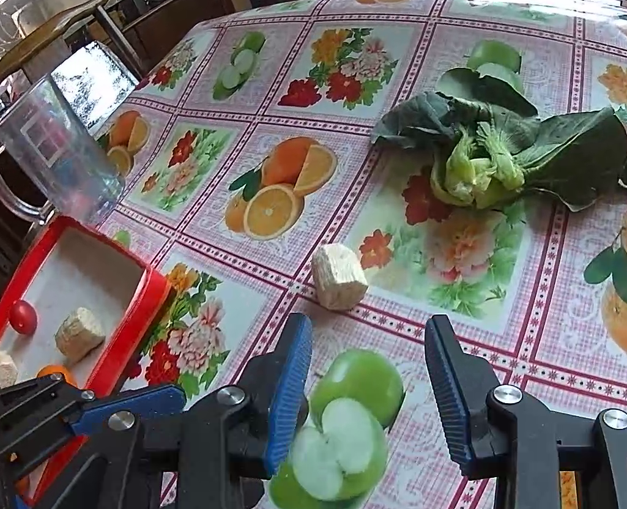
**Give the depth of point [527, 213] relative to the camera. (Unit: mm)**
178 millimetres

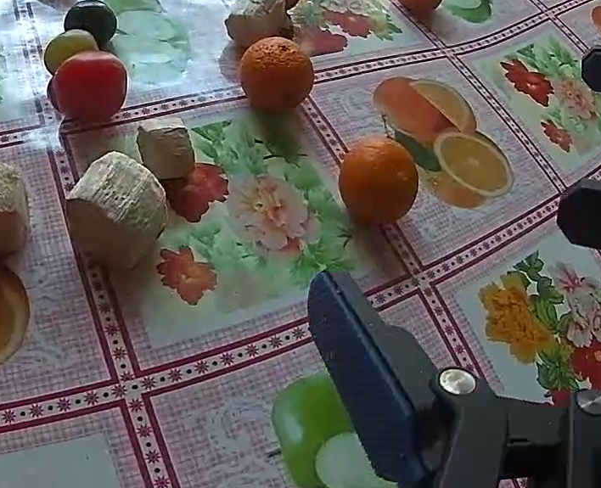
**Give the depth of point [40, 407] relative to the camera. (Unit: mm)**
152 millimetres

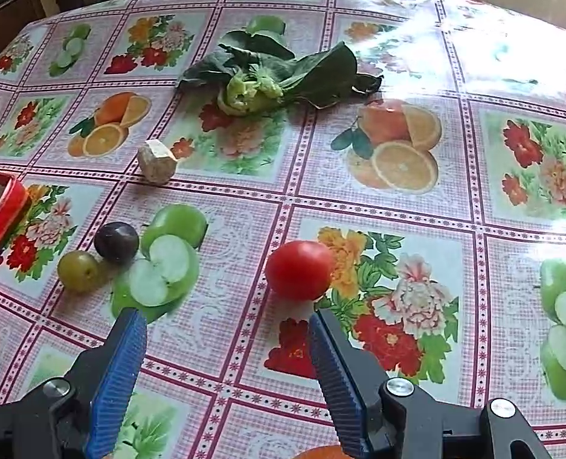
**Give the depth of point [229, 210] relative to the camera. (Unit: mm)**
233 millimetres

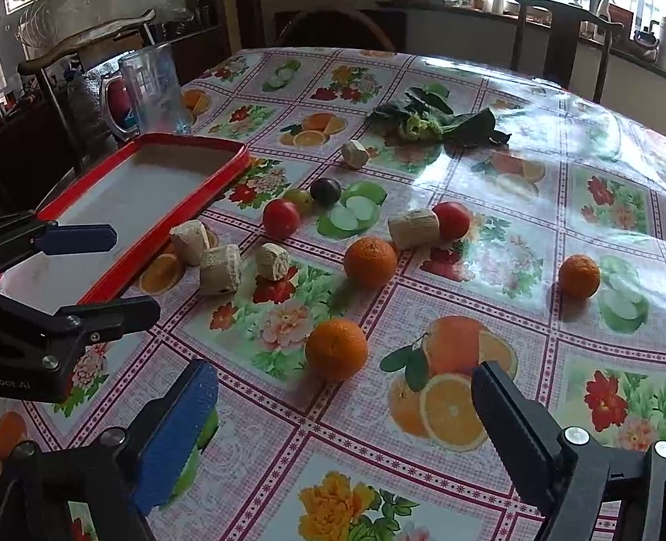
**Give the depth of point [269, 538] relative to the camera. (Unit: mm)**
139 millimetres

